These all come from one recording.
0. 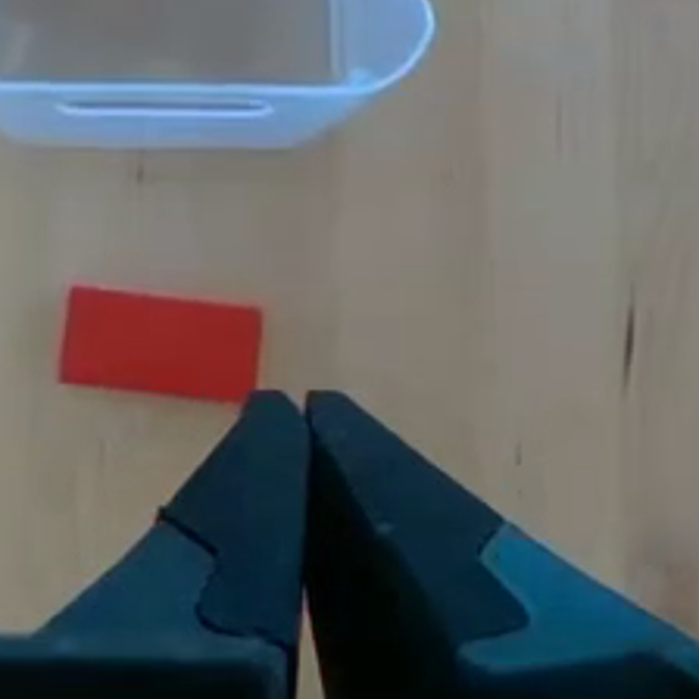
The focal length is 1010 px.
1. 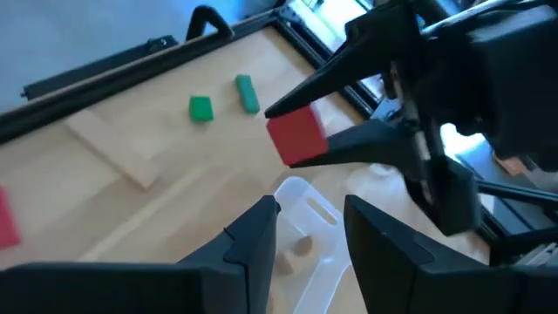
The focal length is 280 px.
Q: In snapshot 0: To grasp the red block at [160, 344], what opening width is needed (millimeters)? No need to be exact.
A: 32 mm
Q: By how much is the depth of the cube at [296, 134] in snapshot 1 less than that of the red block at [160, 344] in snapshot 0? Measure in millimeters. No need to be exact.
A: 139 mm
